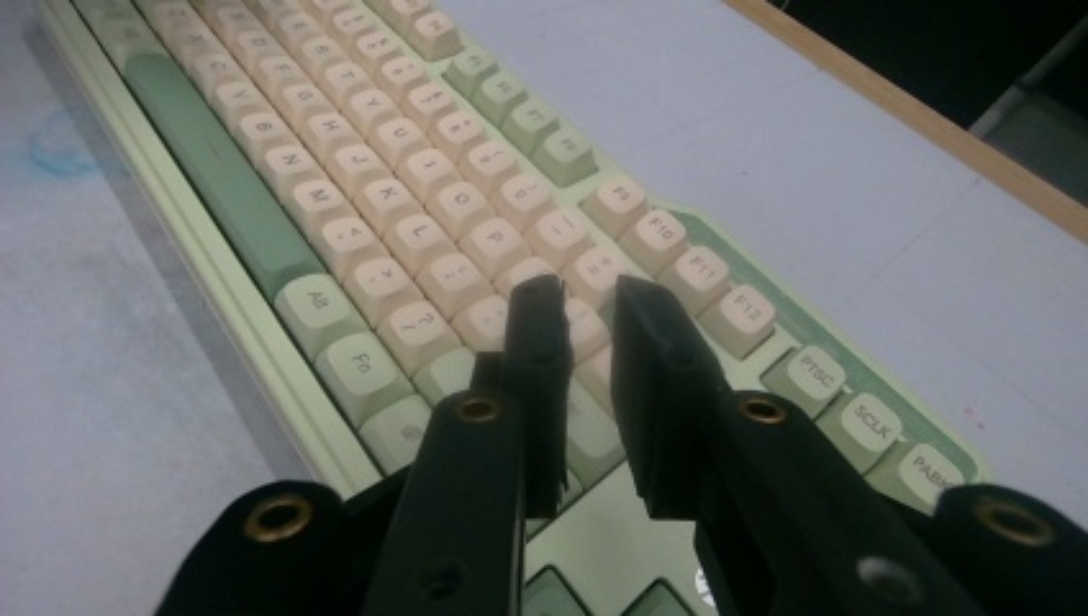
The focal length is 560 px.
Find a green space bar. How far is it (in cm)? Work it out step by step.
Pixel: (273, 250)
Endpoints: (194, 186), (241, 155)
Size in pixels = √((241 − 194)² + (186 − 155)²) = 56 px
True size ≈ 1.7 cm
Distance from the camera = focal length × true size ÷ size in pixels = 560 × 1.7 ÷ 56 = 17.0 cm
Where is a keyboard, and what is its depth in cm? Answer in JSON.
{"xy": [373, 183], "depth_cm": 18.1}
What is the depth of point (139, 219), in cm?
19.0
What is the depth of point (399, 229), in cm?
17.2
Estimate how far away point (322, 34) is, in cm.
22.3
